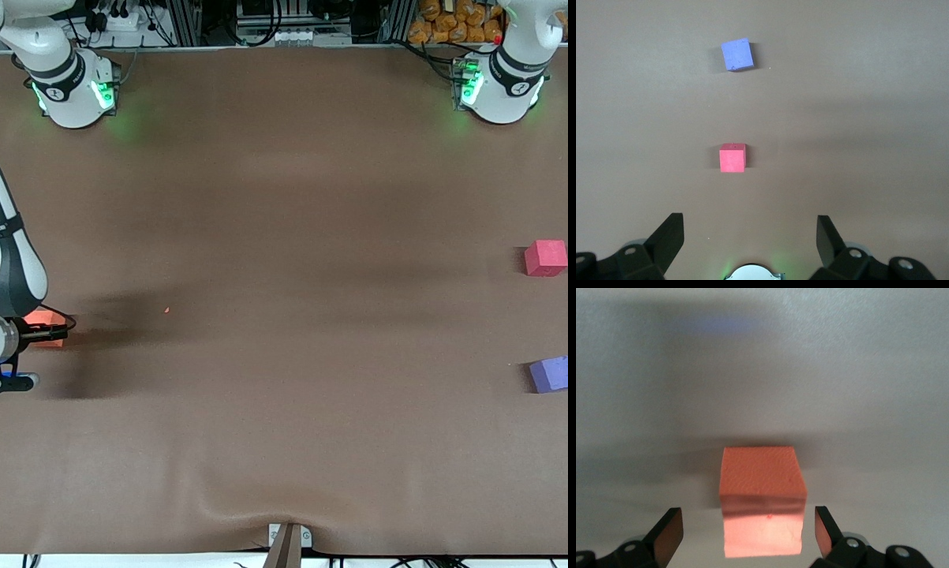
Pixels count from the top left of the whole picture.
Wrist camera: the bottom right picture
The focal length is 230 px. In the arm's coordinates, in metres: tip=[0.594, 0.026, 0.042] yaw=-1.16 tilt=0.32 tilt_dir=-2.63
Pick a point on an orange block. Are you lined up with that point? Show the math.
Orange block: pixel (761, 501)
Where the gripper would land: (749, 510)
Offset right in the image ≈ 0.009 m
Offset up in the image ≈ 0.019 m
Image right, in the arm's axes = (cos(yaw), sin(yaw)) = (cos(-1.16), sin(-1.16)) = (0.399, -0.917)
Image up, in the arm's axes = (-sin(yaw), cos(yaw)) = (0.917, 0.399)
Move = offset right · image right + offset up · image up = 0.009 · (0.399, -0.917) + 0.019 · (0.917, 0.399) = (0.021, -0.001) m
Target = tip + move = (0.594, 0.026) + (0.021, -0.001) = (0.615, 0.025) m
Distance to move = √(0.021² + (-0.001)²) = 0.021 m
Lined up (within 0.02 m)? 0.021 ≥ 0.02, so no
